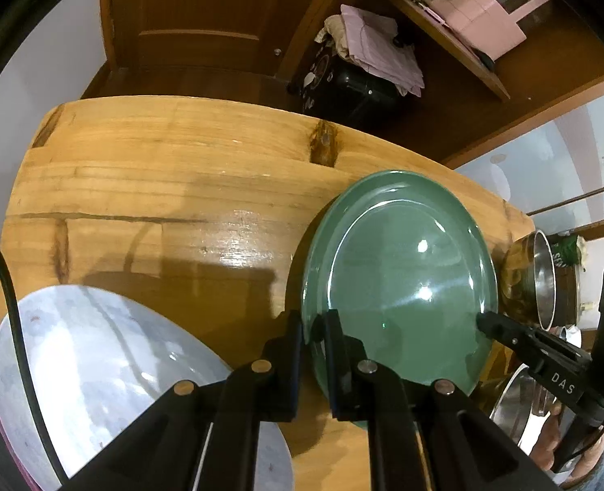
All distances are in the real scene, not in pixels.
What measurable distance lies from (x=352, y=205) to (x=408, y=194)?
0.050 meters

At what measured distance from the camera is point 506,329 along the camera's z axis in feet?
0.449

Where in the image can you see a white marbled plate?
[87, 366]

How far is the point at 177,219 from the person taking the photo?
12.1cm

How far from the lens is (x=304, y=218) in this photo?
14.6cm

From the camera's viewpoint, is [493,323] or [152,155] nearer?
[152,155]

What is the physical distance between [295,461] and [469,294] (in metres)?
0.183

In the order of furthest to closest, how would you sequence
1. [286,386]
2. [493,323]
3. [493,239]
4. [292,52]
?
[292,52]
[493,239]
[493,323]
[286,386]

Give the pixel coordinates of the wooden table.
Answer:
[169, 175]

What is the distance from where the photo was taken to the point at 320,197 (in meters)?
0.153

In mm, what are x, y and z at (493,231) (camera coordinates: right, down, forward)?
(223, -19, 229)

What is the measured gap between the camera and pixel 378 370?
0.246ft

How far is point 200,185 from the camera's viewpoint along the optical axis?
12.8cm

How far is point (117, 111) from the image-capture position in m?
0.116

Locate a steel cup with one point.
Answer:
[542,281]

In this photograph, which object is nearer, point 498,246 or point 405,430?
point 405,430

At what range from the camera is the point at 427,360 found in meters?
0.150

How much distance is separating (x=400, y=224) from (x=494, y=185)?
82.0cm

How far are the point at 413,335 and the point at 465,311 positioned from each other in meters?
0.060

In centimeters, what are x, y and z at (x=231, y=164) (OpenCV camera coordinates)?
(-4.1, -4.7, 13.7)
